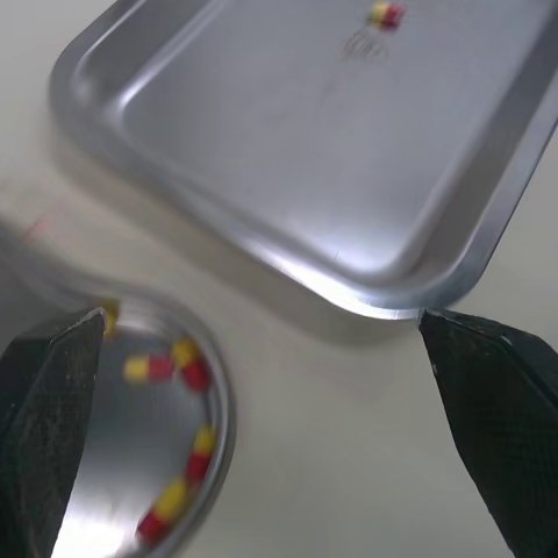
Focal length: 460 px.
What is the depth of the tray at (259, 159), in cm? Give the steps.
Actual size ≈ 19.6 cm
Opposite edges: (99, 159), (538, 159)
Apparent size = 538 − 99 = 439 px
Depth = focal length × actual size ÷ apparent size = 460 × 19.6 ÷ 439 = 20.5 cm
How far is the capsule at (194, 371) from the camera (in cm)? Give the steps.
Actual size ≈ 2.1 cm
Opposite edges: (178, 340), (205, 390)
Apparent size = √((205 − 178)² + (390 − 340)²) = 57 px
Depth = focal length × actual size ÷ apparent size = 460 × 2.1 ÷ 57 = 16.9 cm
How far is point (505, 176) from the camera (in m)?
0.20
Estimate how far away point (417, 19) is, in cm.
26.5
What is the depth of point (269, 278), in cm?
19.3
